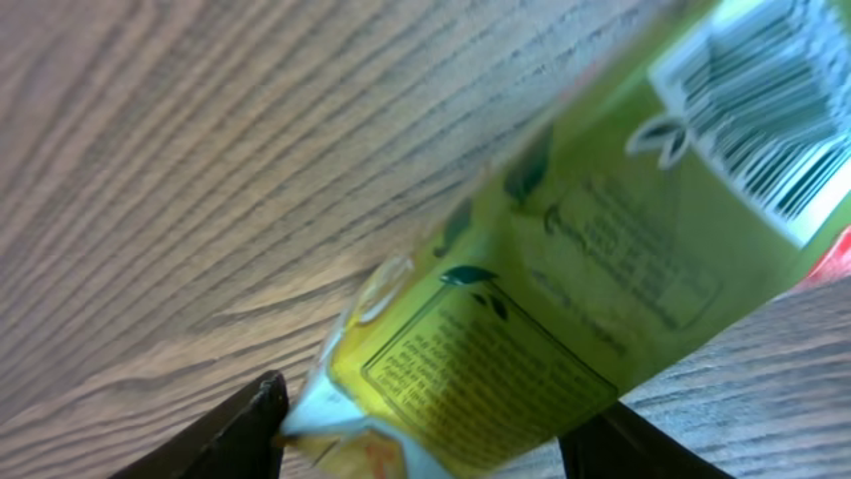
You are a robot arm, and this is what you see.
Relative to my fingertips, how far to the side is the green packet at pixel 662,210? Give it in millimeters. A rough figure will do. Just the number. Positive means right.
Answer: 33
Relative to the gripper's current aim, how far over and up or down is the barcode at pixel 742,119? Give it in millimeters. A rough figure will do. Just the number. Count right and down as positive.
Answer: [43, -62]
Find the depth of the barcode at pixel 742,119. Give it in millimeters. A rough figure will do. Just the number.
Answer: 56
